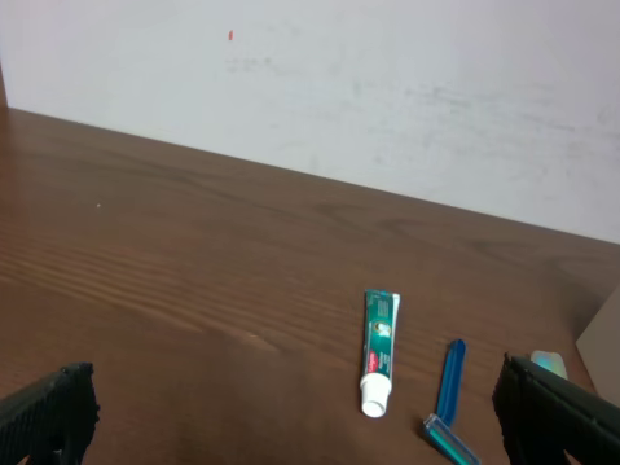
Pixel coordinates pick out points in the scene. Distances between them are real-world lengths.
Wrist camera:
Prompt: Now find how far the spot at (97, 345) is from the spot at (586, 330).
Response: About 41.4 cm apart.

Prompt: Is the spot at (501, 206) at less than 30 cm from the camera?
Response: no

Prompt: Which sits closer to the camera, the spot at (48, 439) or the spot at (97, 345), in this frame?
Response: I'd say the spot at (48, 439).

